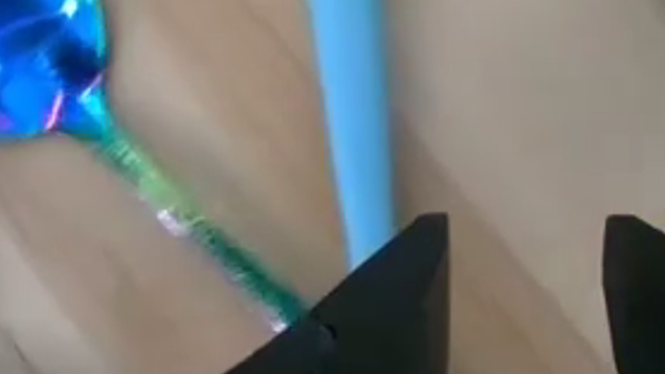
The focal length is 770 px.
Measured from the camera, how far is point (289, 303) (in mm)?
154

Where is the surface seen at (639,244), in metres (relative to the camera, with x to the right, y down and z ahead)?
(0.037, 0.007, 0.090)

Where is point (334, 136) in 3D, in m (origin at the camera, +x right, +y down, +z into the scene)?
(0.001, -0.010, 0.151)

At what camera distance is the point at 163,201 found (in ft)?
0.510

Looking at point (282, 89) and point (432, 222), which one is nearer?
point (432, 222)

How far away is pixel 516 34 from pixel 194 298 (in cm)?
8.2

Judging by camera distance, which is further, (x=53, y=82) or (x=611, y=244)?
(x=53, y=82)

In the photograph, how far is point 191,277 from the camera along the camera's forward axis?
0.155 metres

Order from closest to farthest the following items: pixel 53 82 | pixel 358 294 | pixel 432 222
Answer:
pixel 358 294 → pixel 432 222 → pixel 53 82

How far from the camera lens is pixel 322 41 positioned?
0.490 ft

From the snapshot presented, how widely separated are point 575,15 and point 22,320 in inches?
4.82

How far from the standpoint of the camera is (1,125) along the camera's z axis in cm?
14.9

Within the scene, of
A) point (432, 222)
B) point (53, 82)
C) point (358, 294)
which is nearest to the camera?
point (358, 294)

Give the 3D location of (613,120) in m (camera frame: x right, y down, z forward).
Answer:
(0.059, -0.014, 0.155)

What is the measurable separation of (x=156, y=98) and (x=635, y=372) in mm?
103

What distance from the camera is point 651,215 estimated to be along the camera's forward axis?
0.155 m

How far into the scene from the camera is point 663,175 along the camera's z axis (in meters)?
0.155

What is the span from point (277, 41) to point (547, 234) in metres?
0.067

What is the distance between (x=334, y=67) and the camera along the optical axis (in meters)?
0.149

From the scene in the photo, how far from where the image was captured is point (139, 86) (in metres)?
0.155

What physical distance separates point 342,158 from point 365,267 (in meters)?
0.064

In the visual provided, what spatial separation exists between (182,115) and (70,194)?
2.5cm

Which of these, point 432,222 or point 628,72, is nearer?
point 432,222
